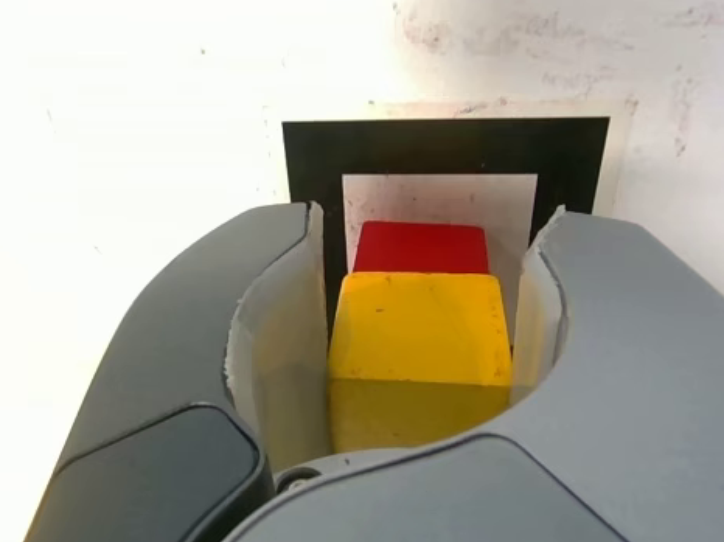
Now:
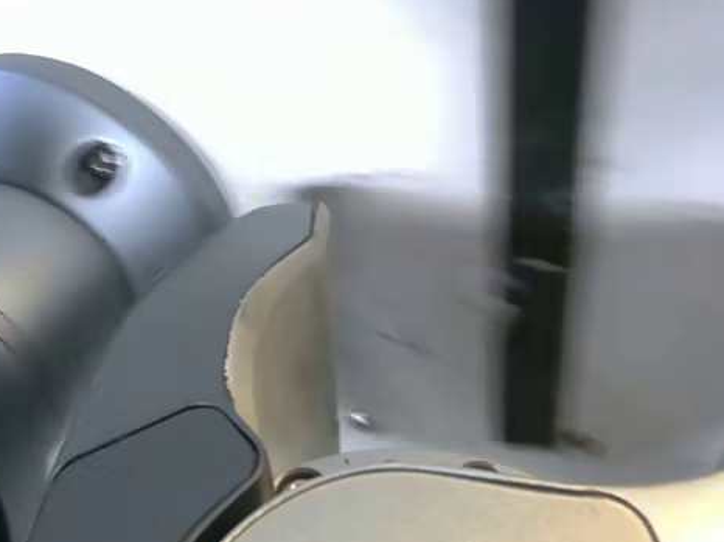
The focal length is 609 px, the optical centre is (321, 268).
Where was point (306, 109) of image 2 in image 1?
out of view
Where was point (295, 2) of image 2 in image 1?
out of view
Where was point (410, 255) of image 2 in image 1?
out of view
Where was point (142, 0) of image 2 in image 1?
out of view
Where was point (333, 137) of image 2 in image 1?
out of view
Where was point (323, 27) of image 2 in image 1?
out of view
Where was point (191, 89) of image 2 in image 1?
out of view
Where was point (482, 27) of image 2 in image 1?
out of view
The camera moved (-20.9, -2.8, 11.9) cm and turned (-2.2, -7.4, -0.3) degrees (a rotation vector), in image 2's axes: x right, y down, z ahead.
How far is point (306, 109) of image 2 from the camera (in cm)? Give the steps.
Same point in image 1: out of view, so can't triangulate
Depth ~ 13.7 cm
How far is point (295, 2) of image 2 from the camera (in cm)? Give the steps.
Same point in image 1: out of view, so can't triangulate
Depth ~ 12.4 cm
